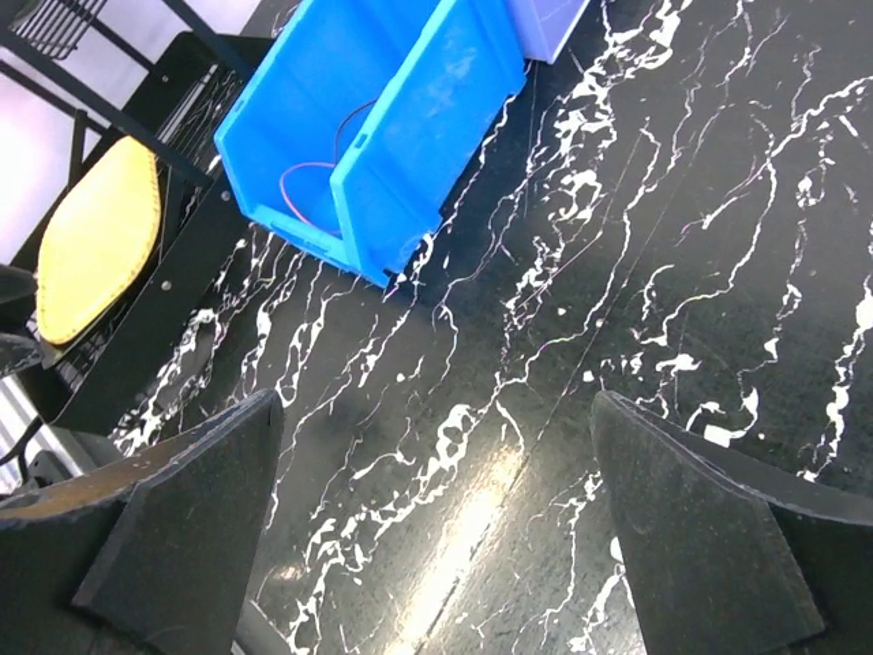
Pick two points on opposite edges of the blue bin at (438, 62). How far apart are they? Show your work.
True span ~ 17.3 cm
Opposite edges: (273, 48), (465, 162)
Apparent span = sqrt((465 - 273)**2 + (162 - 48)**2) = 223 px
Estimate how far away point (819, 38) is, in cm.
34.5
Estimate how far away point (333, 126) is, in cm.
47.5
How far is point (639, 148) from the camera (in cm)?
37.5
